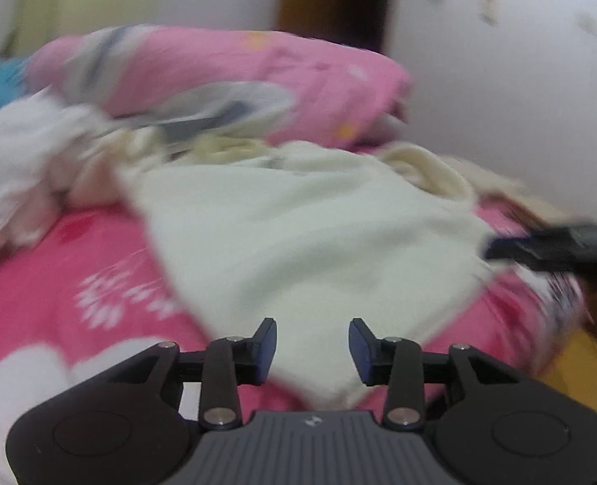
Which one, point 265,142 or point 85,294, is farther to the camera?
point 265,142

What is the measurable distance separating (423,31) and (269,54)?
1.65 m

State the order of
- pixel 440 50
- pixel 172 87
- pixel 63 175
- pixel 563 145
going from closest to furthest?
pixel 63 175 < pixel 172 87 < pixel 563 145 < pixel 440 50

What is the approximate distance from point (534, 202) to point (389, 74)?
655 millimetres

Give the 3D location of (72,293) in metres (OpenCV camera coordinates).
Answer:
(-0.200, 0.042, 0.220)

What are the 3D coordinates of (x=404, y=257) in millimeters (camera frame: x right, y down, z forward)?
(110, 15, 311)

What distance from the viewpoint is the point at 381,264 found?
0.950ft

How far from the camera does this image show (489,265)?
32.9 centimetres

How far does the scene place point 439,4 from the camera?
138.7cm

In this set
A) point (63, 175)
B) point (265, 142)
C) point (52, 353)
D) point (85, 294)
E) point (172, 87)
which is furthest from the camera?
point (265, 142)

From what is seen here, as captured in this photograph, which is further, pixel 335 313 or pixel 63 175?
pixel 63 175

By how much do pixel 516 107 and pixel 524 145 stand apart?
208 mm

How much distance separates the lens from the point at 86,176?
1.155 feet

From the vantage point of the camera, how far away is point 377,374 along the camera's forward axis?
9.3cm

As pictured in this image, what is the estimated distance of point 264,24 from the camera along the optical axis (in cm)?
213.1

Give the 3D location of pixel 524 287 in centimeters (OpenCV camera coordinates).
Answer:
(28.0, 5.4, 31.1)

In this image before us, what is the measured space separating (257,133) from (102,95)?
1.000 ft

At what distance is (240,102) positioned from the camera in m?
0.51

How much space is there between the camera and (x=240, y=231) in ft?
1.05

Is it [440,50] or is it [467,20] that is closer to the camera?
[467,20]

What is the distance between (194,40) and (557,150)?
60.01 inches

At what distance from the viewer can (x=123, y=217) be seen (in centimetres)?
36.7

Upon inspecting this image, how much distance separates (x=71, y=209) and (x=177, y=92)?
25.8cm
